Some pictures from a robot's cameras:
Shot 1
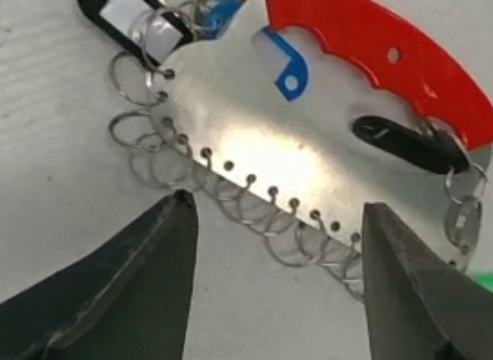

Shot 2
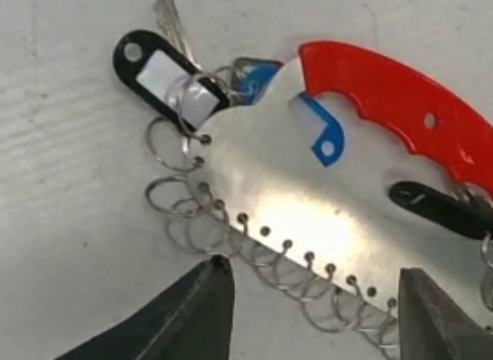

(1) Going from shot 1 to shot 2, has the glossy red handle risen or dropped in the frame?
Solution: dropped
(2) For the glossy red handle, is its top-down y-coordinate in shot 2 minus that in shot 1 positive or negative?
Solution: positive
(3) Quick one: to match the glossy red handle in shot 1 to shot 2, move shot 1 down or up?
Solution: down
